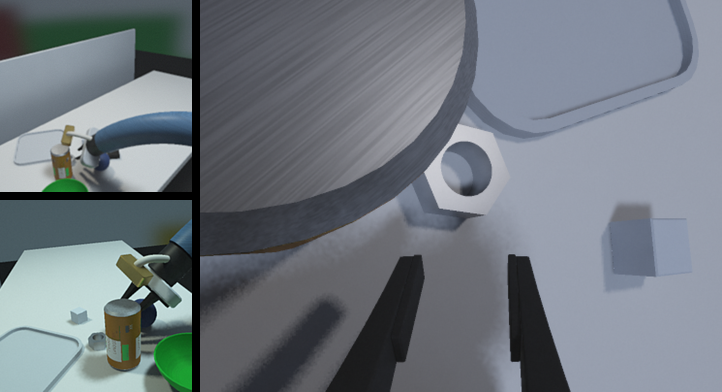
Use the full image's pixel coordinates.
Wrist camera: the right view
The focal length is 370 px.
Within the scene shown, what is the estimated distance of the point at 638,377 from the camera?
0.706 feet

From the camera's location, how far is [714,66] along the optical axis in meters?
0.29

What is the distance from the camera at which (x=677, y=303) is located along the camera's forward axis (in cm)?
23.7

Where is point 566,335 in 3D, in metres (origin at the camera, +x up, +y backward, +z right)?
(-0.076, -0.198, 0.057)

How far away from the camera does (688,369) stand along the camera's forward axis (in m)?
0.23

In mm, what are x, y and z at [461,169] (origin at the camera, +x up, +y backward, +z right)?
(13, -186, 0)

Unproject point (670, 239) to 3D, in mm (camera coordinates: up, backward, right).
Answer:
(-24, -197, 116)

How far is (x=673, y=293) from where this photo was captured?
0.24m

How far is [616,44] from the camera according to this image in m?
0.24

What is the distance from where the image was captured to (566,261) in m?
0.20

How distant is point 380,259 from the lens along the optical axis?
0.17 metres

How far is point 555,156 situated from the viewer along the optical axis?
0.693ft
